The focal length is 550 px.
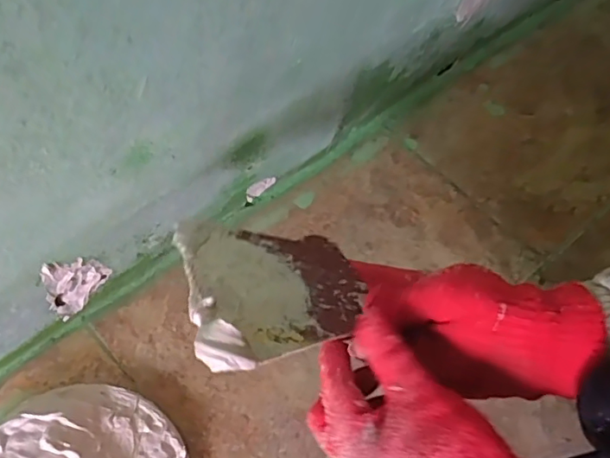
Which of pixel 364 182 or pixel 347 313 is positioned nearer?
pixel 347 313

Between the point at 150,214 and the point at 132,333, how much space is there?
11.2 centimetres

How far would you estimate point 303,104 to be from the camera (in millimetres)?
523

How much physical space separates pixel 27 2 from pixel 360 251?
382mm

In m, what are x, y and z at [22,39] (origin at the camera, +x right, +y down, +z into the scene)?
(-0.141, -0.094, 0.269)

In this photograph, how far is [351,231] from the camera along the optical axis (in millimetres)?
579

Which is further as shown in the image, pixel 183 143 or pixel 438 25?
pixel 438 25

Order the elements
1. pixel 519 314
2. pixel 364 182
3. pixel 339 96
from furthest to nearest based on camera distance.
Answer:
pixel 364 182
pixel 339 96
pixel 519 314

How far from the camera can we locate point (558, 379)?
0.328 metres

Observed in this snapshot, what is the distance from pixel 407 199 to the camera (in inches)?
24.09

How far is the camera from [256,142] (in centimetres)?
50.8

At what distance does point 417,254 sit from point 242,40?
288mm

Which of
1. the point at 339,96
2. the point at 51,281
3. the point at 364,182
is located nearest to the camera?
the point at 51,281

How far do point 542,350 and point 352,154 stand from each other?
365 mm

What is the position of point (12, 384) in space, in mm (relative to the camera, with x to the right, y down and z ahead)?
(-251, 133, 432)

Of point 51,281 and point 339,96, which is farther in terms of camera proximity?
point 339,96

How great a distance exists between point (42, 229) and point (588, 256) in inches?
20.85

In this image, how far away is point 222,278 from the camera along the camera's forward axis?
0.350m

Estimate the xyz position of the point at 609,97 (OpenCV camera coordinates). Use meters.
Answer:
(0.371, -0.158, 0.749)

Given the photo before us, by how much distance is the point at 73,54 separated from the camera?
29.7cm

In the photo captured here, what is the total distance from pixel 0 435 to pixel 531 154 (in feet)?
2.043

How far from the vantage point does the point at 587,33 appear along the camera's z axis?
81.2 centimetres

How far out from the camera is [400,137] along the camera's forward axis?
0.663 meters
